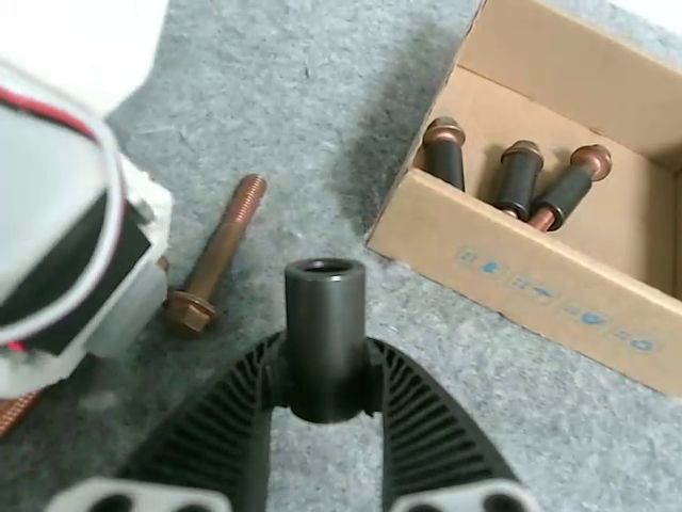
(1) What size is the black cylindrical sleeve at 325,304 along its longest edge? No need to be exact.
Solution: 4 cm.
(2) What does the black cylindrical sleeve at 325,304 measure across? No need to be exact.
Solution: 2 cm.
(3) So how far away from us is the black cylindrical sleeve at 325,304 in this picture? No need to be exact.
Solution: 11 cm.
